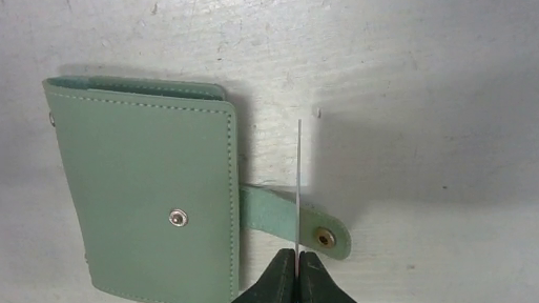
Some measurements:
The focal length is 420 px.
> How far to the left or right of where the gripper is pointing is the card holder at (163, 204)?
Probably 2.3 in to the left.
> By how much should the gripper move forward to bring its tips level with the card holder?
Roughly 1.3 in.
